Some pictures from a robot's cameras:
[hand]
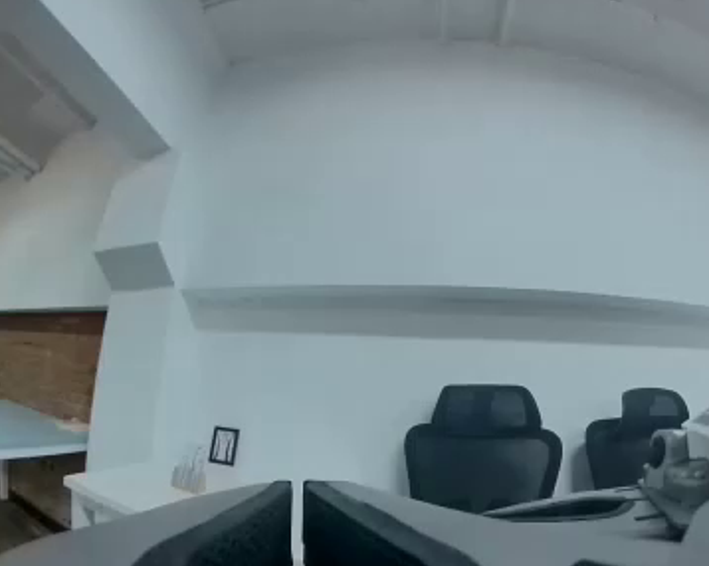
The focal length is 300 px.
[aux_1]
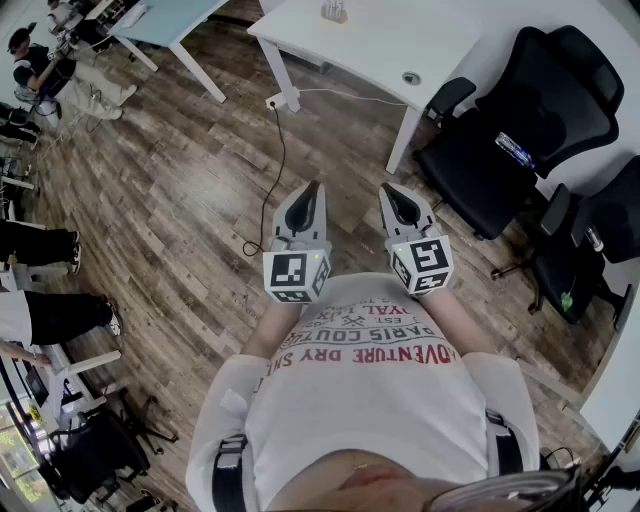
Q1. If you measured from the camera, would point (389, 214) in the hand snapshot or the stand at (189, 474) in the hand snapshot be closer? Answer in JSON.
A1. {"estimate": "stand at (189, 474) in the hand snapshot"}

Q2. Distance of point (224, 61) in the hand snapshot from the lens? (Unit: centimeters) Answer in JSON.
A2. {"estimate_cm": 168}

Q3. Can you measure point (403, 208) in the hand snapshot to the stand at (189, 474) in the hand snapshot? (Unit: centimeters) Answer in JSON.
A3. {"estimate_cm": 117}

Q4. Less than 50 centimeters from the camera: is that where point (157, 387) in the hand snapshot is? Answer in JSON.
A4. {"estimate": false}

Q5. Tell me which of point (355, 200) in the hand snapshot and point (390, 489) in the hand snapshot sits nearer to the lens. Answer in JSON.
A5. {"estimate": "point (390, 489) in the hand snapshot"}

